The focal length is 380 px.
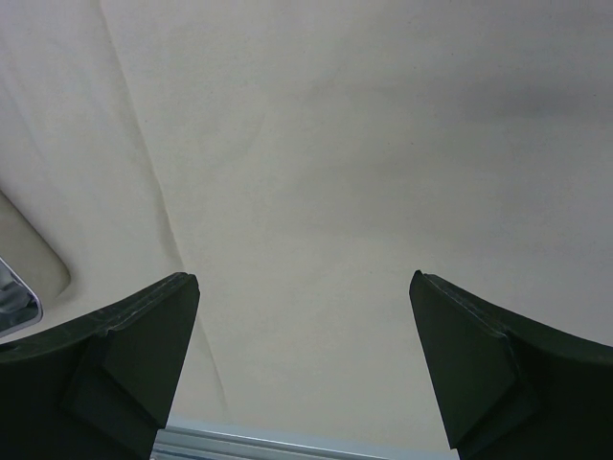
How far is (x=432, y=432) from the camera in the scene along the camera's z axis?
36.0 centimetres

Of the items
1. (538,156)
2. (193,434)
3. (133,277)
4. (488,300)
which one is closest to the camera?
(538,156)

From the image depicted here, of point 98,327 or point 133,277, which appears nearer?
point 98,327

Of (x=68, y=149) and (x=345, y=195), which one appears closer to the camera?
(x=345, y=195)

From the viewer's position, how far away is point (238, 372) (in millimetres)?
375

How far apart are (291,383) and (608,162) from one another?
0.303 m

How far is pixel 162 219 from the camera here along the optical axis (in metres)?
0.299

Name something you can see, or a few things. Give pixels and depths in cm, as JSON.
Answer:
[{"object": "cloth", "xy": [316, 144], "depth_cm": 24.3}]

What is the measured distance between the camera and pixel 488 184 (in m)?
0.232

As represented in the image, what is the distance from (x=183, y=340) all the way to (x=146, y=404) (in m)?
0.032

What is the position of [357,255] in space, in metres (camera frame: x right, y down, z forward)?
(0.040, 0.013, 0.278)

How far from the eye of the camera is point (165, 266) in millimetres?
324

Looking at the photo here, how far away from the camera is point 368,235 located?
0.877 feet

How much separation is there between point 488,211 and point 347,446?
296 millimetres

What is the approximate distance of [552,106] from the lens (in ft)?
0.668

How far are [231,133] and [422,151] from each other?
0.124 m

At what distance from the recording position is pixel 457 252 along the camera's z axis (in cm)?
25.9

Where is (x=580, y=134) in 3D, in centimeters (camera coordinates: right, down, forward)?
(15.5, -5.7, 20.7)
